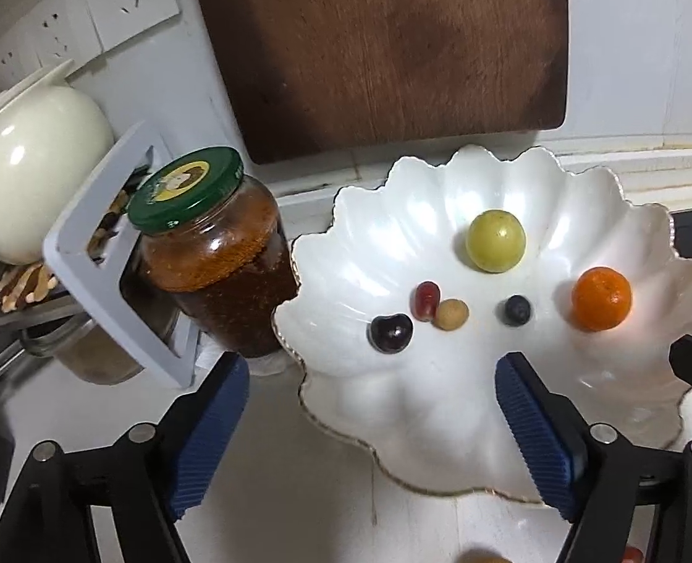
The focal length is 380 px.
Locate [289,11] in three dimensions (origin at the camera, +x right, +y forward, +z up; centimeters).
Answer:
(-4.3, 21.2, 18.4)

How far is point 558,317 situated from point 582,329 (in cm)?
2.1

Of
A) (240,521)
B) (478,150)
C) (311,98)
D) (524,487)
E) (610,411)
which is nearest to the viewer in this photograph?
(524,487)

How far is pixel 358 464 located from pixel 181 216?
7.16 inches

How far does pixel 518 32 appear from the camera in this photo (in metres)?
0.208

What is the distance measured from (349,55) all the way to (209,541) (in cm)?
35.0

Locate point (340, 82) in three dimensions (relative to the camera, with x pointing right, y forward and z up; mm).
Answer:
(-6, 252, 145)

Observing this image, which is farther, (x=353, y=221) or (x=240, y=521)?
(x=353, y=221)

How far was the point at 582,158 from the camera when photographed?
0.305m

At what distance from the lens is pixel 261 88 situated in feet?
0.841

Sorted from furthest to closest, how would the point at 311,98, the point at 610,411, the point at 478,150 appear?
the point at 478,150 → the point at 311,98 → the point at 610,411

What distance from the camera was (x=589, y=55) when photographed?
23.6 cm

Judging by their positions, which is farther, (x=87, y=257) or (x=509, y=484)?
(x=87, y=257)

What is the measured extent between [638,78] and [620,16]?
0.225 feet

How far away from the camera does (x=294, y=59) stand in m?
0.239

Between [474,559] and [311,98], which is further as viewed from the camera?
[311,98]

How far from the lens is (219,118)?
0.999ft

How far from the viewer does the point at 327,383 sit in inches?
8.30

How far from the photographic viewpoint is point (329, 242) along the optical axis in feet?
0.913

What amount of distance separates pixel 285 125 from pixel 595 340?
28.3 centimetres

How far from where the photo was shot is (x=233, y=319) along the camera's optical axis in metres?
0.250

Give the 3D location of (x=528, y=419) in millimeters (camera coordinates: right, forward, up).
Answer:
(47, 86, -37)

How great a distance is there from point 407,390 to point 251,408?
4.56 inches
